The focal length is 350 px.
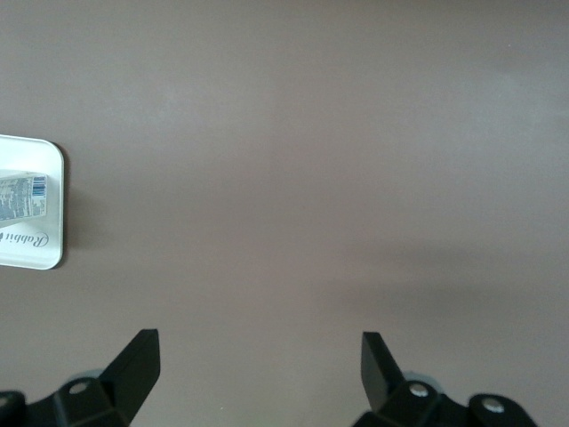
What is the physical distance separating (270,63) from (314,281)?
36.1 cm

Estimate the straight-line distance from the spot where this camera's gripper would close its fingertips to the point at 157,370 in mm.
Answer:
49

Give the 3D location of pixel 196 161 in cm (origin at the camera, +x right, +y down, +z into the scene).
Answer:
(-14.7, -8.7, 56.2)

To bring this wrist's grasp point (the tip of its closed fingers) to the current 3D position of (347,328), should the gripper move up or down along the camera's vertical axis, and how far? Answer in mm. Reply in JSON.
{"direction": "down", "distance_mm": 140}

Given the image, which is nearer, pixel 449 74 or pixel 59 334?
pixel 449 74

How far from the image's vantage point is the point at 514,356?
60.3 cm

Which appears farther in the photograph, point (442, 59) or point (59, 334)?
point (59, 334)

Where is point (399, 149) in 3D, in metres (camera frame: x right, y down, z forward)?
(0.181, -0.106, 0.551)

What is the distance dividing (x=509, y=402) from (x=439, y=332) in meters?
0.56

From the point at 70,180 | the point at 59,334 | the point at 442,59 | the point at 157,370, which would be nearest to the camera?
the point at 157,370

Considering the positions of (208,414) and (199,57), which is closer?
(199,57)

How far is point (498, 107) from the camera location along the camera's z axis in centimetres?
53.7

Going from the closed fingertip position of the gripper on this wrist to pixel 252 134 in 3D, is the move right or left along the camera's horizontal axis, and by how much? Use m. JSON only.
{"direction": "left", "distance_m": 0.043}

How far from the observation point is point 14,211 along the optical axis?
51.7 cm

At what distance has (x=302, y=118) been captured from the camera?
1.794ft

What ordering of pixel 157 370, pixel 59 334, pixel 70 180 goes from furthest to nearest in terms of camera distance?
pixel 59 334 > pixel 70 180 > pixel 157 370

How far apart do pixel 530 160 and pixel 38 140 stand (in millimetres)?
795

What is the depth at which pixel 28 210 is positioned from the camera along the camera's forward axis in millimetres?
544

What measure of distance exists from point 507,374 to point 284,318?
1.353 ft

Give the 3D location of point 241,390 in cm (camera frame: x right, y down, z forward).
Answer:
(-8.3, 32.2, 62.6)

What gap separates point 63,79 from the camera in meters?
0.55

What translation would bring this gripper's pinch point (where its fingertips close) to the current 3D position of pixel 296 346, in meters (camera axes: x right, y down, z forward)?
(0.028, 0.174, 0.445)

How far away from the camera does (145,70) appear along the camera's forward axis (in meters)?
0.54

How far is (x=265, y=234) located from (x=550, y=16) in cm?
54.9

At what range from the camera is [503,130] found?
0.54 m

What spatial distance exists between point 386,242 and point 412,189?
96 millimetres

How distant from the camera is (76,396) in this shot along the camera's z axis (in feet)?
0.33
